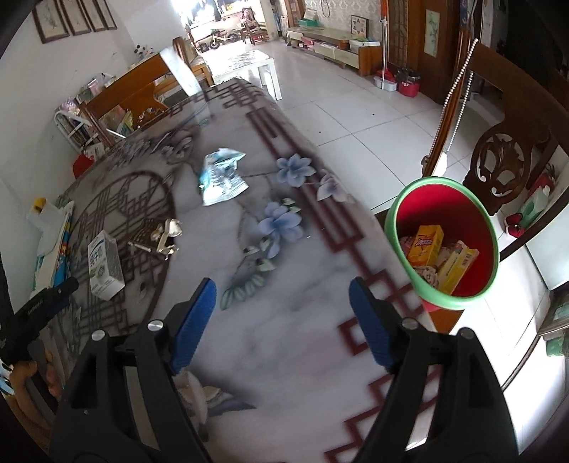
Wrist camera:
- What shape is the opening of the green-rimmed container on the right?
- The opening is round.
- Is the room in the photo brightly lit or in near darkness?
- Brightly lit
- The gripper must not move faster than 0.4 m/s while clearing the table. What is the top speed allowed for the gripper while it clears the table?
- The gripper's top allowed speed is 0.4 m/s.
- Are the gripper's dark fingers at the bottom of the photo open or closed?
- Open
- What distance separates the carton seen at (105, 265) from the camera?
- Relative to the camera, the carton seen at (105, 265) sits at a depth of 244 mm.
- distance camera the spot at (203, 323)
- The spot at (203, 323) sits 96 mm from the camera.
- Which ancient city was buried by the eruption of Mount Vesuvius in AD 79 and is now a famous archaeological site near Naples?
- The city was Pompeii.
